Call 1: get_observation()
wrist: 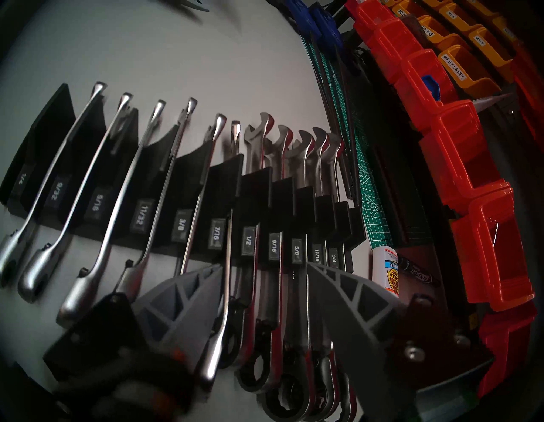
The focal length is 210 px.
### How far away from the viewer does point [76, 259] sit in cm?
8.4

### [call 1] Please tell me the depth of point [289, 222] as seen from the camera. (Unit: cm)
12.5

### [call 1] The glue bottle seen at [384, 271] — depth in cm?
19.9

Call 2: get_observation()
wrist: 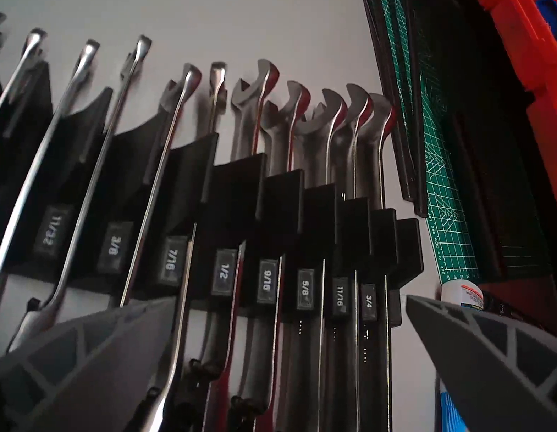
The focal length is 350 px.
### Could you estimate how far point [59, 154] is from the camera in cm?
10.3

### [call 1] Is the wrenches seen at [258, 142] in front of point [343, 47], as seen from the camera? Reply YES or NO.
YES

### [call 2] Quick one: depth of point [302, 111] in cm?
17.4

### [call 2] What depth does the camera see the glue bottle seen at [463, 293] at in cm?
21.1

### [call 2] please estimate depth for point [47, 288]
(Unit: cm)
10.8

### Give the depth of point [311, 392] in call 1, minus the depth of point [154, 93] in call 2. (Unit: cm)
-6.1

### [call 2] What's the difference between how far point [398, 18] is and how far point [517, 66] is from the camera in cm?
11.3

